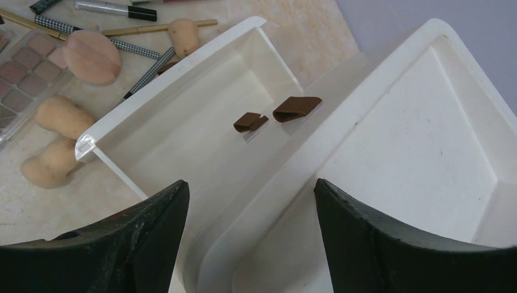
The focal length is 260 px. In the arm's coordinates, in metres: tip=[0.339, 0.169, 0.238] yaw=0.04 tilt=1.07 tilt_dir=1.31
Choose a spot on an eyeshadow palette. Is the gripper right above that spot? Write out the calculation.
Eyeshadow palette: pixel (35, 73)
Where the gripper would land: (251, 184)
Gap right in the image ≈ -0.150 m
Gap up in the image ≈ 0.116 m
Image right, in the arm's axes = (cos(yaw), sin(yaw)) = (cos(0.04), sin(0.04)) = (0.999, 0.040)
Image up, in the arm's axes = (-sin(yaw), cos(yaw)) = (-0.040, 0.999)
Move = gap right * image right + gap up * image up = -0.150 * (0.999, 0.040) + 0.116 * (-0.040, 0.999) = (-0.154, 0.110) m
New position = tip + move = (0.339, 0.169) + (-0.154, 0.110) = (0.185, 0.279) m
Length of the move = sqrt((-0.154)^2 + 0.110^2) = 0.189 m
Lined up (within 0.02 m)? 0.189 >= 0.02, so no
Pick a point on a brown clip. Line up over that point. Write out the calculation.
Brown clip: pixel (295, 112)
Where the gripper would land: (251, 184)
Gap right in the image ≈ 0.044 m
Gap up in the image ≈ 0.051 m
Image right, in the arm's axes = (cos(yaw), sin(yaw)) = (cos(0.04), sin(0.04)) = (0.999, 0.040)
Image up, in the arm's axes = (-sin(yaw), cos(yaw)) = (-0.040, 0.999)
Move = gap right * image right + gap up * image up = 0.044 * (0.999, 0.040) + 0.051 * (-0.040, 0.999) = (0.042, 0.053) m
New position = tip + move = (0.339, 0.169) + (0.042, 0.053) = (0.381, 0.222) m
Length of the move = sqrt(0.042^2 + 0.053^2) = 0.068 m
Lined up before moving (within 0.02 m)? 0.068 >= 0.02, so no
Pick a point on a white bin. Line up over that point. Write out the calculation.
White bin: pixel (406, 137)
Where the gripper would land: (251, 184)
Gap right in the image ≈ 0.120 m
Gap up in the image ≈ 0.035 m
Image right, in the arm's axes = (cos(yaw), sin(yaw)) = (cos(0.04), sin(0.04)) = (0.999, 0.040)
Image up, in the arm's axes = (-sin(yaw), cos(yaw)) = (-0.040, 0.999)
Move = gap right * image right + gap up * image up = 0.120 * (0.999, 0.040) + 0.035 * (-0.040, 0.999) = (0.118, 0.040) m
New position = tip + move = (0.339, 0.169) + (0.118, 0.040) = (0.457, 0.209) m
Length of the move = sqrt(0.118^2 + 0.040^2) = 0.125 m
Lined up before moving (within 0.02 m)? 0.125 >= 0.02, so no
